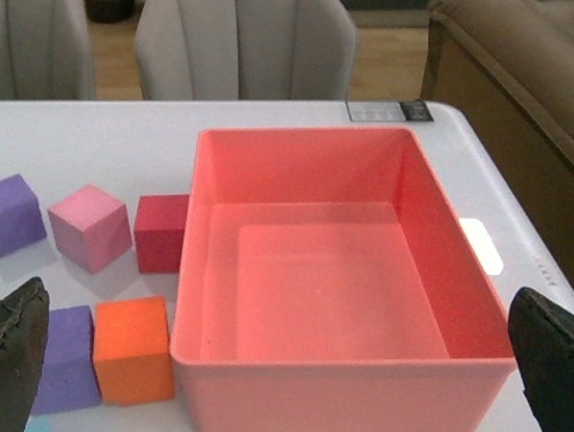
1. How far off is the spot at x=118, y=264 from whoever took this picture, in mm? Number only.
590
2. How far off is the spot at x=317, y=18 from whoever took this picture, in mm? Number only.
985
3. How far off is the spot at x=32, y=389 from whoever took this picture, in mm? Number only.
92
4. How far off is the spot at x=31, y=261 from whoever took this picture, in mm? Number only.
594
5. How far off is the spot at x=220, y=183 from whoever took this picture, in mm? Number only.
651
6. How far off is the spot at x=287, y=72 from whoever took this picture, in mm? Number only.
1014
